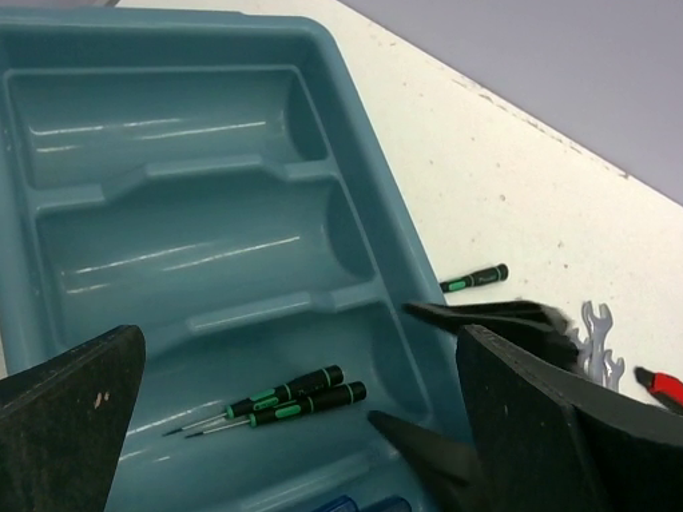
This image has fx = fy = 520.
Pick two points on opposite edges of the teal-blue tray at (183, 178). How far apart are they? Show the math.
Actual size ~ 29.3 cm
Opposite edges: (2, 336), (428, 264)
Size in pixels = sqrt((428 - 2)**2 + (336 - 264)**2) = 432 px
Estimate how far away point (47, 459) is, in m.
0.10
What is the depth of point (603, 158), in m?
0.71
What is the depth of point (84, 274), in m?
0.40
